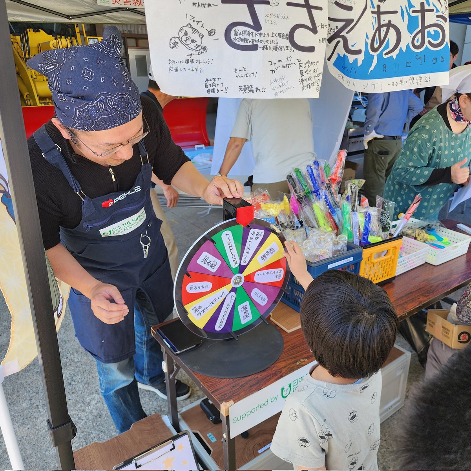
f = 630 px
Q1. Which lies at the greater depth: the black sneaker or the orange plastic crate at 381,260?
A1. the black sneaker

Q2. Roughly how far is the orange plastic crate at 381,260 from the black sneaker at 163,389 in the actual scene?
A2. about 1.09 metres

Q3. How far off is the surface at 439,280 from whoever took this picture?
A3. about 2.42 metres

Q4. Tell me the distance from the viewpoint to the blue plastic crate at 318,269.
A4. about 2.12 metres

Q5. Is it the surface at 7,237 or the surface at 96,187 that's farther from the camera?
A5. the surface at 96,187

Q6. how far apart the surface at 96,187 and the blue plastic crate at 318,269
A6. about 0.78 metres

